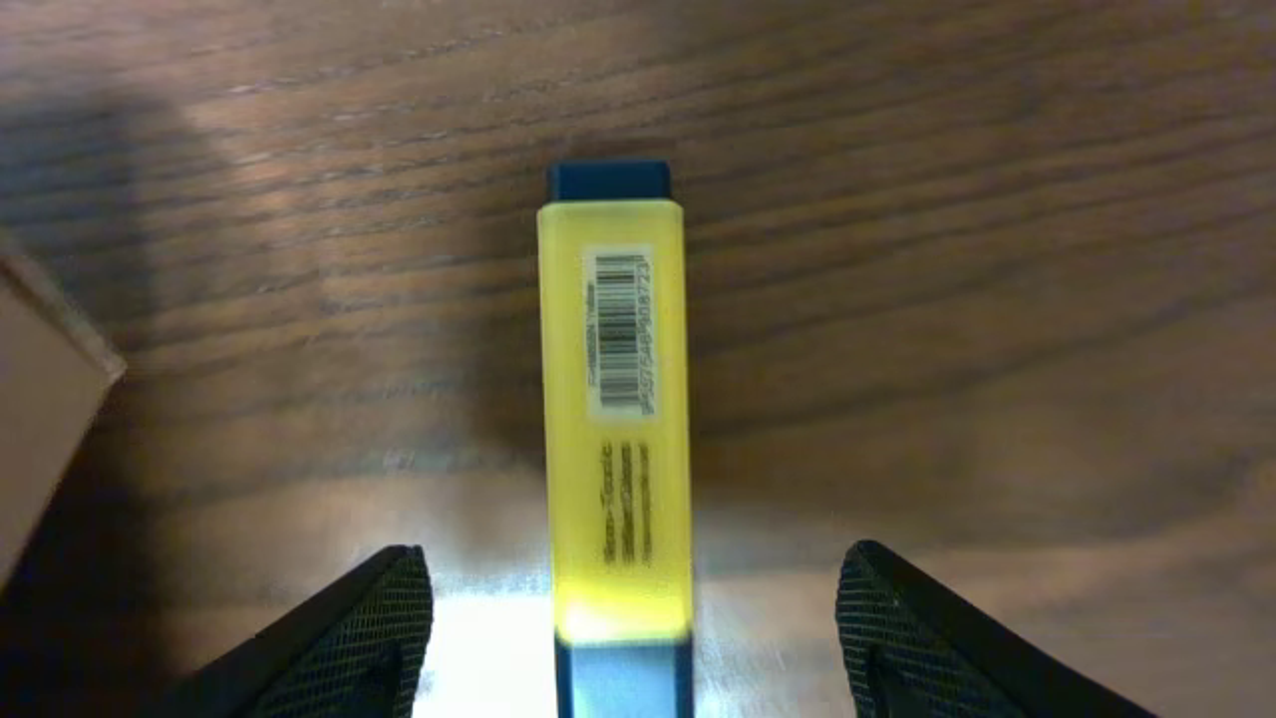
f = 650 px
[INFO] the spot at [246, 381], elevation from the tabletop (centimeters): 0.0
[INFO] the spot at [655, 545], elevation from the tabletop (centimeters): 1.6
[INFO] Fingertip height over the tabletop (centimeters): 3.1
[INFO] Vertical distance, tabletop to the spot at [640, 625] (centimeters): 1.6
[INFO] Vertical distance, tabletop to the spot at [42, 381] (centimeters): 2.5
